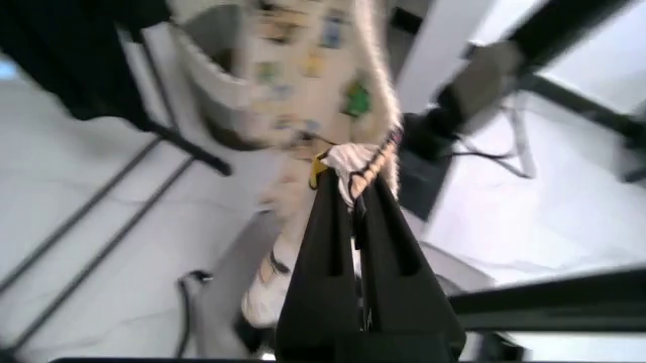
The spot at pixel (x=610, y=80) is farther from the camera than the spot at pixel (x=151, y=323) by 55.1 cm.
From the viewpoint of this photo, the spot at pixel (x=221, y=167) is 109.3 cm away.
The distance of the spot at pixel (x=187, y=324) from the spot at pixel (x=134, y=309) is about 14.9 cm.
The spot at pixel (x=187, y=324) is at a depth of 86.2 cm.
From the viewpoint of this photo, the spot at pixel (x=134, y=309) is 87.0 cm away.
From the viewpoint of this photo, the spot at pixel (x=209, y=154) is 110.0 cm away.
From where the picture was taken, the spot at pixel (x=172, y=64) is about 129.7 cm away.
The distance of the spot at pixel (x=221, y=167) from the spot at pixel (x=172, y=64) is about 53.9 cm.
